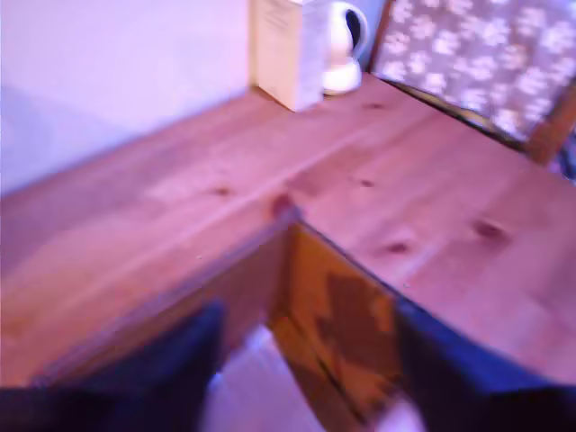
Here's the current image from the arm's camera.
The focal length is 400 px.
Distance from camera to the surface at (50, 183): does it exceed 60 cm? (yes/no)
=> No
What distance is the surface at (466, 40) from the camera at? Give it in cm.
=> ~56.4 cm
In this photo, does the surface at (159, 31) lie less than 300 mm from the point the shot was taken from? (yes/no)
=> No
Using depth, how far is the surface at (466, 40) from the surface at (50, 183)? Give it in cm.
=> ~56.9 cm
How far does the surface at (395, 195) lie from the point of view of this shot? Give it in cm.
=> ~48.4 cm
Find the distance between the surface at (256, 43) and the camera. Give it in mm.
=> ~574 mm
